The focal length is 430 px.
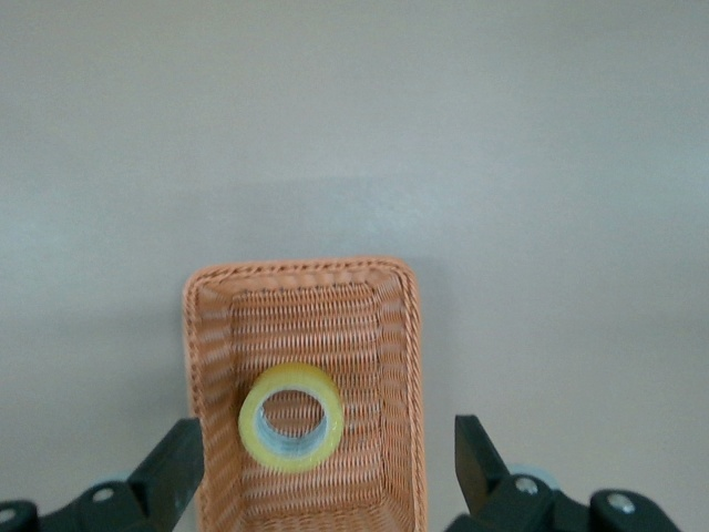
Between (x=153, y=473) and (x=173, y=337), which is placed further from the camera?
(x=173, y=337)

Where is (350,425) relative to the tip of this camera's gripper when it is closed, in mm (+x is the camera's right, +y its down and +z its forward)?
(3, 130, 352)

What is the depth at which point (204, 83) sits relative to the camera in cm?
48.9

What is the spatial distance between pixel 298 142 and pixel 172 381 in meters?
0.316

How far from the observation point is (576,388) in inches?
21.00

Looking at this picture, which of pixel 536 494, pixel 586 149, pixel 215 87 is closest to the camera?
pixel 536 494

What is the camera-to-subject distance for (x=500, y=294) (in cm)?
52.2

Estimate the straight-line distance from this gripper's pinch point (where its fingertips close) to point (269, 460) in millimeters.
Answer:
345

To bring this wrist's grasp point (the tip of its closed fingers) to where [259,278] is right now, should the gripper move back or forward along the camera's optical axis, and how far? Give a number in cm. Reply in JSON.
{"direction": "forward", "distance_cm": 31.0}

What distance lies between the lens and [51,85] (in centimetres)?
47.8

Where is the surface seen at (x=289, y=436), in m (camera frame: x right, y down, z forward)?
(-0.081, 0.201, 0.511)

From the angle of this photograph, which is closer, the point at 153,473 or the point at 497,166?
the point at 153,473

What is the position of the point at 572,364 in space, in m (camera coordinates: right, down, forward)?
(0.268, 0.120, 0.532)

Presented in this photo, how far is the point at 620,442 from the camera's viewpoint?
1.772 ft

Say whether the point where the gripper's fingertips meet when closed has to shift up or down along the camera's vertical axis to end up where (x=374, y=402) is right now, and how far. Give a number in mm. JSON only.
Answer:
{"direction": "down", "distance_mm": 102}

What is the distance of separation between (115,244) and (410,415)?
384 millimetres

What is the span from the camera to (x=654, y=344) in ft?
1.766

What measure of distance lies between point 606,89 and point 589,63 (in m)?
0.037

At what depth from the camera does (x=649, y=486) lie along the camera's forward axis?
545mm

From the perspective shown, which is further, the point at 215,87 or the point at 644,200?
the point at 644,200

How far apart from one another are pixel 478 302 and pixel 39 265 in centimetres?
51.2

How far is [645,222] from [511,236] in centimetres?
17.5

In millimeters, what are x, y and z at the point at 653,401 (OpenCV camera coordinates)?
(377, 171, 541)

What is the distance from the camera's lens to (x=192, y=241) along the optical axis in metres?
0.495

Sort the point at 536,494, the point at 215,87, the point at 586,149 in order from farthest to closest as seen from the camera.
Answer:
the point at 586,149 → the point at 215,87 → the point at 536,494

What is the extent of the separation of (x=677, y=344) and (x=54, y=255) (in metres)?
0.763

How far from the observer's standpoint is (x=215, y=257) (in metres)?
0.497
